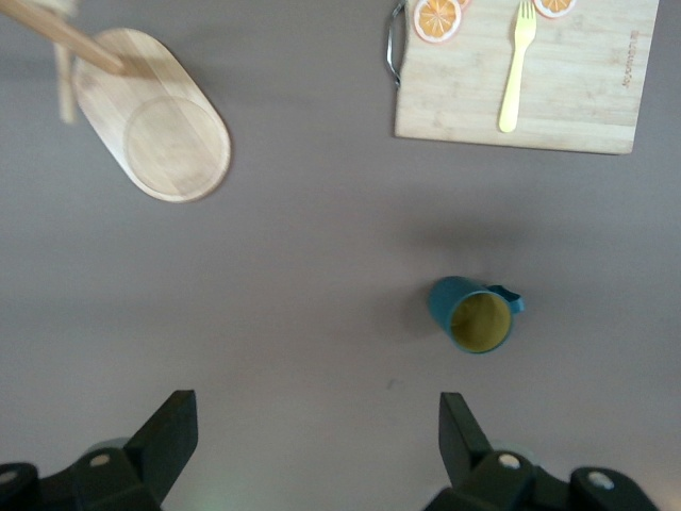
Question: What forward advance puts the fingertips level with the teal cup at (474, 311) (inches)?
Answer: 16.0

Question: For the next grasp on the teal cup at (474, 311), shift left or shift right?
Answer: right

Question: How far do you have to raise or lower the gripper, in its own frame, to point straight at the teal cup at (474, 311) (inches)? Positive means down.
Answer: 1.8

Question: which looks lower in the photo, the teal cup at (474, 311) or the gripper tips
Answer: the gripper tips

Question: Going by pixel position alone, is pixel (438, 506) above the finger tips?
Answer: no

